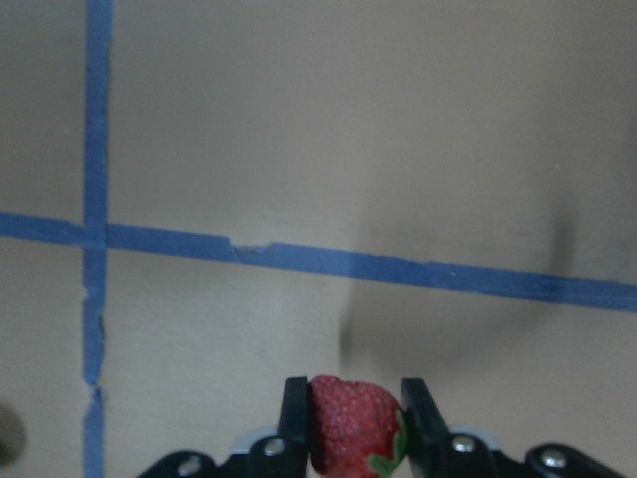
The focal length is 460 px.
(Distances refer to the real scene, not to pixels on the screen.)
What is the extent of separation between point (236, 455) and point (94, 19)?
15.8cm

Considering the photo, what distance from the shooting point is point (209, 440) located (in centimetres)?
18.7

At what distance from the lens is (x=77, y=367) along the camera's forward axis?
0.619ft

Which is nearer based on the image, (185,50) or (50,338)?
(185,50)

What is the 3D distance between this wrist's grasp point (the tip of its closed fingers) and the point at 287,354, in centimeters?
3.4

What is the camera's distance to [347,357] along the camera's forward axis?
0.176 metres

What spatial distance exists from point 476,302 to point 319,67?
0.332 ft

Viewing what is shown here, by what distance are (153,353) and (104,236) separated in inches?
1.97

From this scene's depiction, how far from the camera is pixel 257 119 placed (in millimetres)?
167

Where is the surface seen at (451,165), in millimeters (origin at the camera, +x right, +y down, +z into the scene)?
(46, -26, 163)

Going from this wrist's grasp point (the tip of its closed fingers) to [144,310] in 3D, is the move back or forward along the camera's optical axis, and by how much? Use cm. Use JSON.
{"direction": "forward", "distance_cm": 2.2}

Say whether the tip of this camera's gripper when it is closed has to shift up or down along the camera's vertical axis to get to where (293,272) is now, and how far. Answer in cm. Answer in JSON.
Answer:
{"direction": "up", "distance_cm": 4.6}

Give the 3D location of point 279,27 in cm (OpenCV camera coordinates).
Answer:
(-1.4, -7.5, 16.2)

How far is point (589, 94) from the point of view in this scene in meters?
0.155

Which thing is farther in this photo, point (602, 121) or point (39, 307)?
point (39, 307)

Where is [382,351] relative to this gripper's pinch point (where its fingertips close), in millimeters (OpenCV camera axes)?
(11, -16, 14)

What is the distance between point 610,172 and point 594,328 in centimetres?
5.5

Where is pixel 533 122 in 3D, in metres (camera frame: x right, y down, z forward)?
(0.073, -0.040, 0.158)

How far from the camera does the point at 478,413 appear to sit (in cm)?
17.4

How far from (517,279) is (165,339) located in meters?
0.135

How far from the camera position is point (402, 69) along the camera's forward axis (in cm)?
16.0

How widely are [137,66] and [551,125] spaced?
0.487ft

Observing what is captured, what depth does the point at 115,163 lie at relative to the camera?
0.575ft

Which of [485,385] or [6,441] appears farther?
[6,441]

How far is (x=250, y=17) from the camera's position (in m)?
0.163
